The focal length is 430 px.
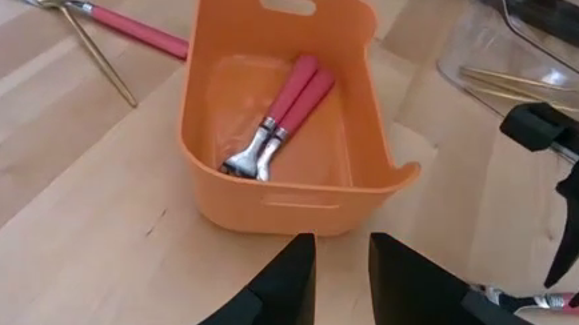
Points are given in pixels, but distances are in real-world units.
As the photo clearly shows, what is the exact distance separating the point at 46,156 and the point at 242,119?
0.144 metres

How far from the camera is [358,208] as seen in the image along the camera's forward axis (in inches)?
10.45

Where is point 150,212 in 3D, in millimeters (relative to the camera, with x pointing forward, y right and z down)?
(290, -93, 34)

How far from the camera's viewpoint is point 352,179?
0.337m

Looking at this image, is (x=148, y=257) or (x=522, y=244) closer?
(x=148, y=257)

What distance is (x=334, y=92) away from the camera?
397 mm

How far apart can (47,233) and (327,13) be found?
271 mm

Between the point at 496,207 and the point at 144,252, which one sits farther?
the point at 496,207

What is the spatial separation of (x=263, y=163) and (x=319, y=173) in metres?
0.046

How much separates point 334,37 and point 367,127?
10.0cm

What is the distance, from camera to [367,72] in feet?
1.151

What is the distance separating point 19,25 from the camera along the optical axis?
372 mm

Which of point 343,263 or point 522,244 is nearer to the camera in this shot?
point 343,263

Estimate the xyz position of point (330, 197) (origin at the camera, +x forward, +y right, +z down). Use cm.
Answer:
(24.9, 2.4, 2.1)

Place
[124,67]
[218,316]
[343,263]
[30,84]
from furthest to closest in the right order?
[124,67] > [30,84] > [343,263] > [218,316]

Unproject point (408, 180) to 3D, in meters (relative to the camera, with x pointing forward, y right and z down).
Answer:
(0.250, 0.070, 0.011)

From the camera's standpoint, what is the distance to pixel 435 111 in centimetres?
42.3

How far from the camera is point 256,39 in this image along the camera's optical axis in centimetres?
38.8

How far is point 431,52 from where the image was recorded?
486mm

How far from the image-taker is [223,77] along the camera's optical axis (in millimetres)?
382

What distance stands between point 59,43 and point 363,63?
256 mm

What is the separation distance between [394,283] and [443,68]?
425 millimetres

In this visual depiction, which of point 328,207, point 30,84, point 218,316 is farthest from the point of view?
point 30,84
